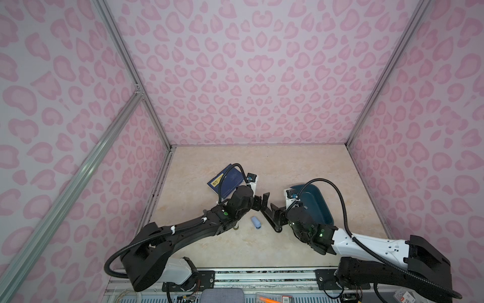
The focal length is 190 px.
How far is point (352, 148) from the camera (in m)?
1.252
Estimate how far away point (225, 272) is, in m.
0.779
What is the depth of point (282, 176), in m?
1.082
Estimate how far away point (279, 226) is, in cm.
85.0
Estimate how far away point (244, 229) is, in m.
0.884
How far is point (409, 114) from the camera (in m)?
0.812
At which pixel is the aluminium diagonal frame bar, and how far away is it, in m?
(100, 151), 0.673 m
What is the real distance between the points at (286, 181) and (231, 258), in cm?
48.6
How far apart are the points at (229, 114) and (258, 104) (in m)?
0.181
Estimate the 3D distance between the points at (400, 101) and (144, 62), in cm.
117.9
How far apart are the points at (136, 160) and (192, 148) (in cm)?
35.8
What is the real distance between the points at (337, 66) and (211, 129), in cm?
75.1
